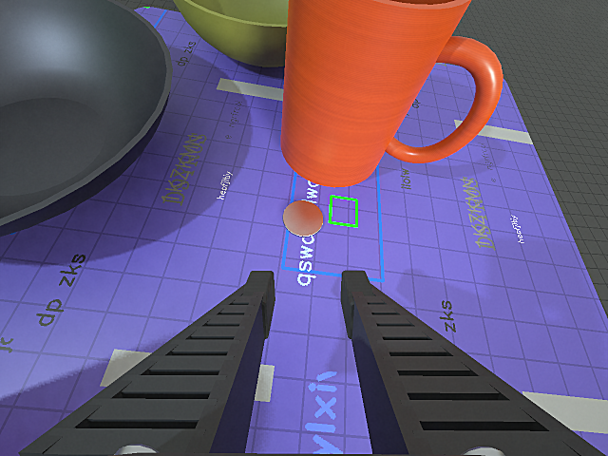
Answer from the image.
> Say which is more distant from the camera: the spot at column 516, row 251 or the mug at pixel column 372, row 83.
The spot at column 516, row 251.
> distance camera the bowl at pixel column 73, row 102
About 17 cm.
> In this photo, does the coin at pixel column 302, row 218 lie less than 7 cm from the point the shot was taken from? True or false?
False.
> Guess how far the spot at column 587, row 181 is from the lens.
About 21 cm.
